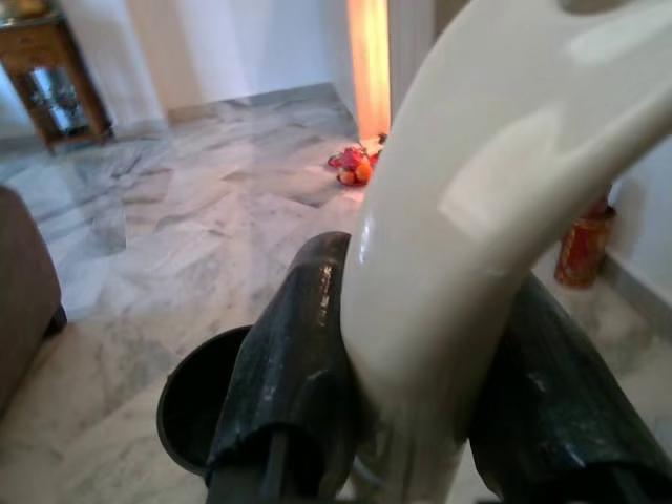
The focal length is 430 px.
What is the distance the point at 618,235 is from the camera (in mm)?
1081

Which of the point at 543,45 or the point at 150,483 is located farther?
the point at 150,483

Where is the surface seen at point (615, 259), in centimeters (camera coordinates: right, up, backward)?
(73.3, -3.6, -110.5)

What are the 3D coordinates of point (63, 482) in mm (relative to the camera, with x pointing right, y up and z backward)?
(-575, -500, -900)

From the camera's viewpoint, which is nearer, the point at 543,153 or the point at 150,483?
the point at 543,153

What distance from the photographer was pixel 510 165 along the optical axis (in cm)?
6.7

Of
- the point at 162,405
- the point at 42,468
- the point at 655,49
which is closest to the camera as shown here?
the point at 655,49

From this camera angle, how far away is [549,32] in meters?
0.061

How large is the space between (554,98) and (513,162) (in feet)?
0.034

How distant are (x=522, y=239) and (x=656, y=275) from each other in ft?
3.845

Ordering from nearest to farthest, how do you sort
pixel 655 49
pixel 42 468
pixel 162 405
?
pixel 655 49
pixel 162 405
pixel 42 468

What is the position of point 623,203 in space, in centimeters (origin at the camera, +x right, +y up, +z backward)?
(71.5, 10.7, -105.2)

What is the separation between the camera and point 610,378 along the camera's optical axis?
0.226 ft

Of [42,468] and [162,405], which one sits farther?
[42,468]

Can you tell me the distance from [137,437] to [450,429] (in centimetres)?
108.5

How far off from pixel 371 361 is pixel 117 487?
106.0 cm

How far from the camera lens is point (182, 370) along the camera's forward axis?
2.529 feet

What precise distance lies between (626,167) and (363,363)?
0.048 m

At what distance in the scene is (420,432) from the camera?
0.066 metres

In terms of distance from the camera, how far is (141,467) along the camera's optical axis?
907mm

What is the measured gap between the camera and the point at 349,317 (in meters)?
0.063

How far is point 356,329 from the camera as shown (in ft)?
0.203
